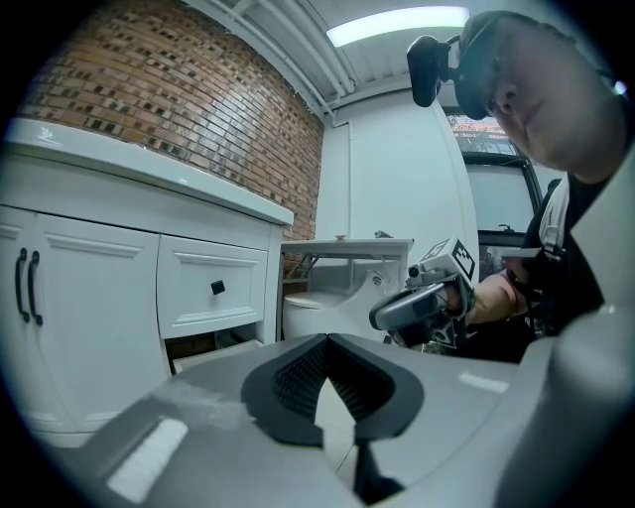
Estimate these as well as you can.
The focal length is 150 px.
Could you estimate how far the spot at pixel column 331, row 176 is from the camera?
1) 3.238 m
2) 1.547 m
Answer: 2) 1.547 m
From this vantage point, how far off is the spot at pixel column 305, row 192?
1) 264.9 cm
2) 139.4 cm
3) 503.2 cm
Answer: 2) 139.4 cm
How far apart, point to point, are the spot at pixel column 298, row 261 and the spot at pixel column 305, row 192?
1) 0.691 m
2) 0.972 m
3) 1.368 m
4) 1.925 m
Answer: 1) 0.691 m
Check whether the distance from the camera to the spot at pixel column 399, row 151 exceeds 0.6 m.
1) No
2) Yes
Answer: 2) Yes
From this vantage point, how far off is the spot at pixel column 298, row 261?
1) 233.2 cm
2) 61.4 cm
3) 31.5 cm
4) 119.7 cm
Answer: 4) 119.7 cm
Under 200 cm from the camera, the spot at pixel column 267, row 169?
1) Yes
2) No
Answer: 1) Yes
